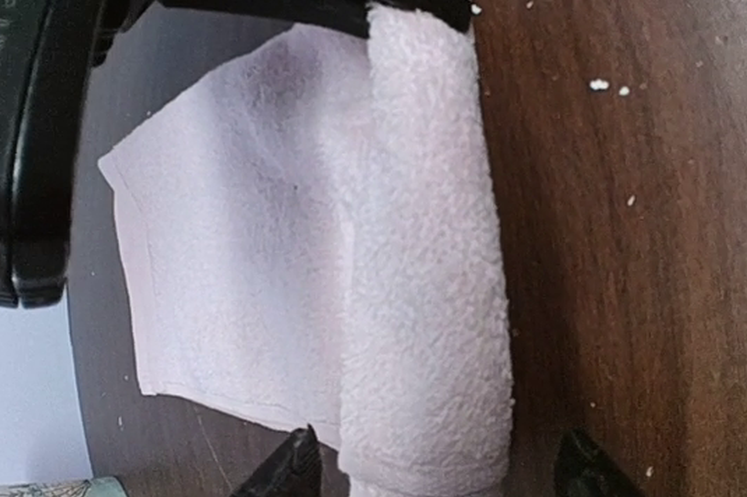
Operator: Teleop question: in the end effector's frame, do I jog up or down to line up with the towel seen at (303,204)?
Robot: It's up.
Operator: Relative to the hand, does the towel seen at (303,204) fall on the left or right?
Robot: That's left.
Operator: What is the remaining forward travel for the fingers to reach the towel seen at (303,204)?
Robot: About 8.2cm.
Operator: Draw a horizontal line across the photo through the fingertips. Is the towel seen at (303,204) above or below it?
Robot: In the photo, the towel seen at (303,204) is above the fingertips.
